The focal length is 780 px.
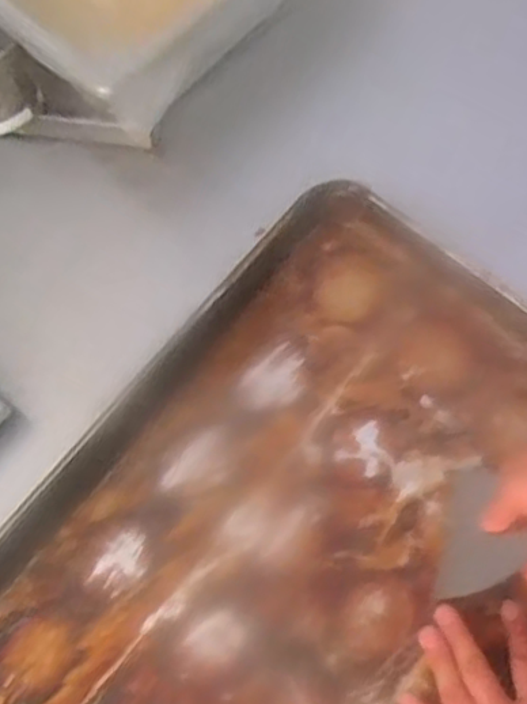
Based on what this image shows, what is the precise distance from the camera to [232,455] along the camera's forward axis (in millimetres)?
597

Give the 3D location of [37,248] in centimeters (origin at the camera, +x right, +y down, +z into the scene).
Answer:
(-20.7, -9.2, 79.9)

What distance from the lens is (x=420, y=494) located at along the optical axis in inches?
23.06

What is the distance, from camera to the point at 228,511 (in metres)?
0.59

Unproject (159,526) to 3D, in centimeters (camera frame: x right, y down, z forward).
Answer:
(-7.6, 13.5, 59.9)

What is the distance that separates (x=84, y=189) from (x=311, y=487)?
409mm

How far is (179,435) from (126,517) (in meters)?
0.07

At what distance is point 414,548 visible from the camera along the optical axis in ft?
1.88

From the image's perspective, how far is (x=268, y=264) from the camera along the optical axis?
63.3 cm

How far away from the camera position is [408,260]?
2.096 ft

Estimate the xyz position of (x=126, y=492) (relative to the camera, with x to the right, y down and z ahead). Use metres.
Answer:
(-0.101, 0.111, 0.613)

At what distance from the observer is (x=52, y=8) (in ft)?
2.08

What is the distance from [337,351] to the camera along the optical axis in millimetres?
632

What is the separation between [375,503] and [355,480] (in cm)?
2.4

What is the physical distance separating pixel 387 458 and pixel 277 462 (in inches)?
3.36

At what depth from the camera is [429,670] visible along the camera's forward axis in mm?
549
